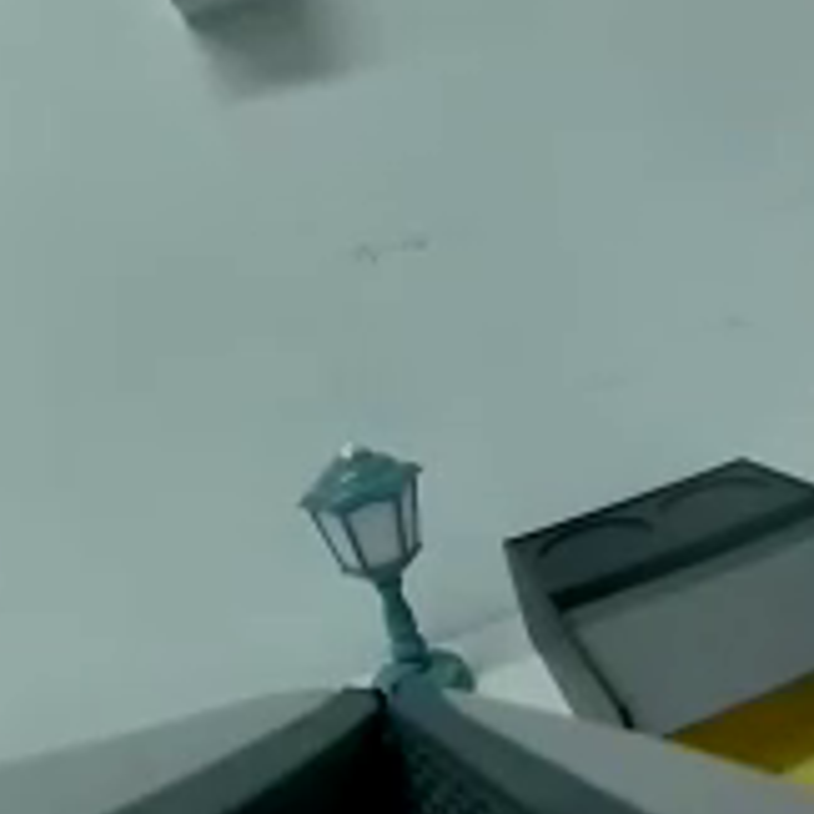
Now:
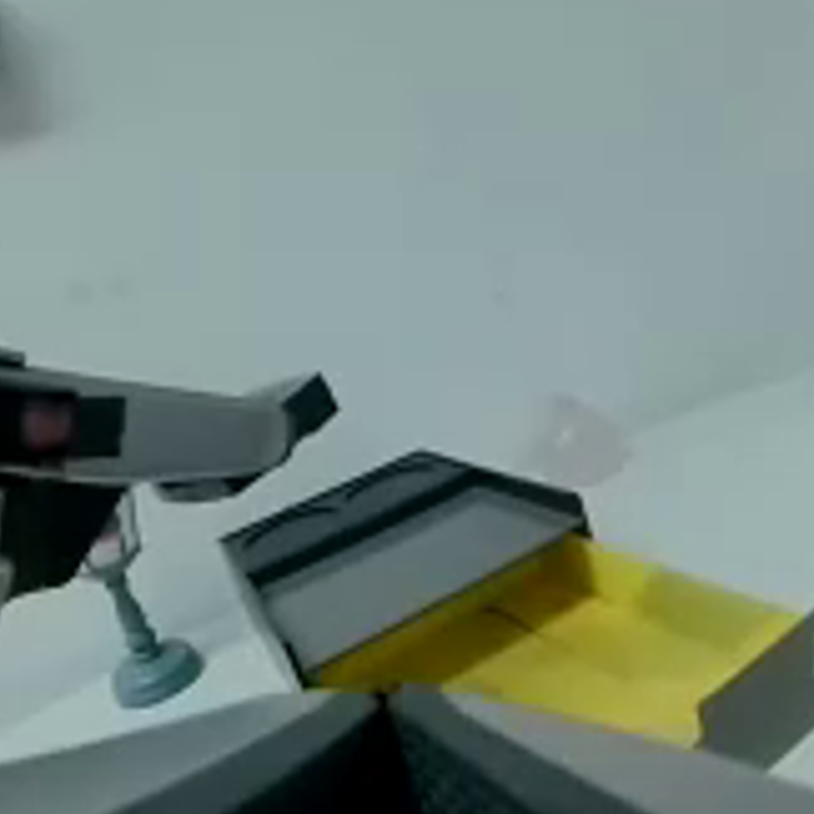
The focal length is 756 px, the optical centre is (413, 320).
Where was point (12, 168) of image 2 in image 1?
[299, 109]
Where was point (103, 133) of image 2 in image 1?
[399, 72]
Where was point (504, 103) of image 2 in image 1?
out of view
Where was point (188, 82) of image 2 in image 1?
[495, 18]
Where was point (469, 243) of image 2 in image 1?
[808, 219]
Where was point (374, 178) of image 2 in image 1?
[704, 136]
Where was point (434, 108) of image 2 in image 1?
[772, 58]
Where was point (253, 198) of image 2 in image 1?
[567, 153]
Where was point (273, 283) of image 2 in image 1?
[586, 253]
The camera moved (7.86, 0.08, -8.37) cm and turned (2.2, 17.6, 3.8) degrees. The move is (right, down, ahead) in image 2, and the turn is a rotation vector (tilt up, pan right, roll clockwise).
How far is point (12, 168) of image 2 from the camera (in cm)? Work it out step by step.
Same point in image 1: (299, 109)
Lens distortion: too large to triangulate
Depth by eye ≈ 62.0 cm
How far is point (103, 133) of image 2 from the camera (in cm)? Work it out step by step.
Same point in image 1: (399, 72)
Lens distortion: too large to triangulate
Depth by eye ≈ 65.1 cm
